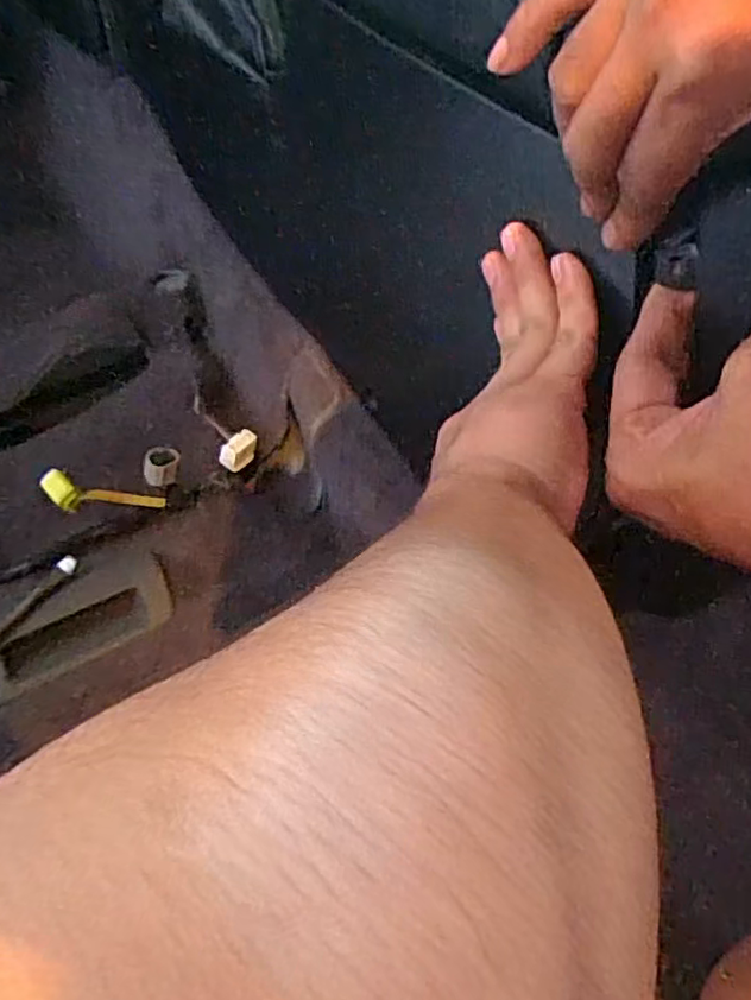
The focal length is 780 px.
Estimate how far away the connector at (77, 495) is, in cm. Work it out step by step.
Edges: (40, 478), (163, 509)
Physical span ≈ 9.9 cm
Span in pixels = √((163 - 40)² + (509 - 478)²) = 127 px
Depth = focal length · physical span / span in pixels = 780 · 9.9 / 127 = 60.8 cm
